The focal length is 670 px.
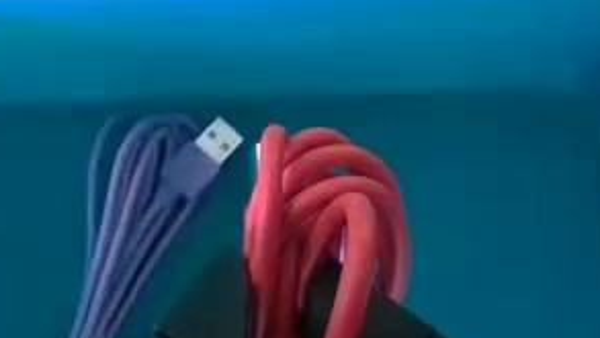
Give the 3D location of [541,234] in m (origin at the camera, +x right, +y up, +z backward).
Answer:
(0.086, -0.024, -0.253)

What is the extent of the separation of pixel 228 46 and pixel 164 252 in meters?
0.074

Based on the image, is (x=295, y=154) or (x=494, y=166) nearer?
(x=295, y=154)

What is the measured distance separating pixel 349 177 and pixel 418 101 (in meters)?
0.151

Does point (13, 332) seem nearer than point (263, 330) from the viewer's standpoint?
No

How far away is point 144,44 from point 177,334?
13.9cm

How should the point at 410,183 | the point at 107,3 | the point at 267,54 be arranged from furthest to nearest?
the point at 410,183, the point at 267,54, the point at 107,3

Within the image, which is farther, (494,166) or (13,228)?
(494,166)

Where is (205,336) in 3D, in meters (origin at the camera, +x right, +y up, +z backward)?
(-0.011, -0.019, -0.073)

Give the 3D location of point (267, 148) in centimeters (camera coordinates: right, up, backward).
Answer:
(-0.5, 0.3, -10.5)

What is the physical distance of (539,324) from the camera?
248 millimetres

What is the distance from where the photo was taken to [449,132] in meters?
0.250

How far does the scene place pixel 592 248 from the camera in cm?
25.3

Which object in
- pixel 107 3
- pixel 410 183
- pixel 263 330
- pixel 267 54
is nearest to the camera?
pixel 263 330

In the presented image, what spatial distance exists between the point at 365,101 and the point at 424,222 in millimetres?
48

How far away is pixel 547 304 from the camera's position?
249mm

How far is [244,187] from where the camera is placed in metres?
0.236

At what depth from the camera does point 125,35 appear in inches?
7.52

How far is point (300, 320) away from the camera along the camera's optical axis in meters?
0.089

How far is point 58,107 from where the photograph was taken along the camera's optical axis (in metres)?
0.227

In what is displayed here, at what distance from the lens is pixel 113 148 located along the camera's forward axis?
22.8 centimetres

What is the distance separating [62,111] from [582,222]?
19.1 cm

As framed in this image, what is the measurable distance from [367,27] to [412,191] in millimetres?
69
